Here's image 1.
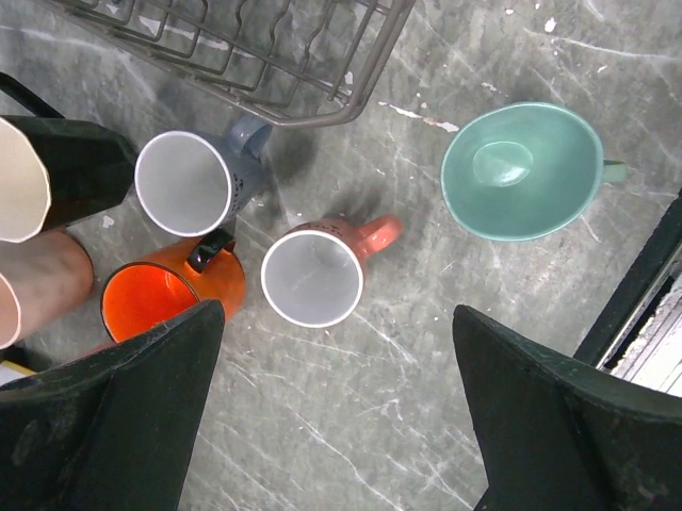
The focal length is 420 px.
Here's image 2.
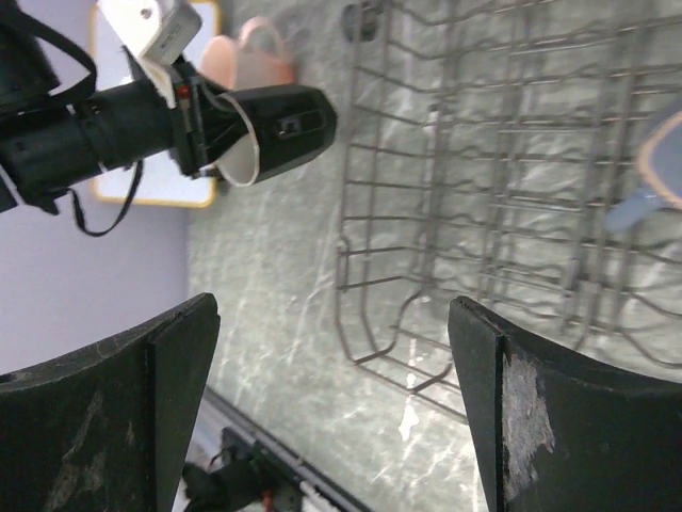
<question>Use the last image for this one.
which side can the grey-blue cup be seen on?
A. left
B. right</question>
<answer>B</answer>
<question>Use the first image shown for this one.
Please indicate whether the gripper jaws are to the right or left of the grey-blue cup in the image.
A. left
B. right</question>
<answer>B</answer>
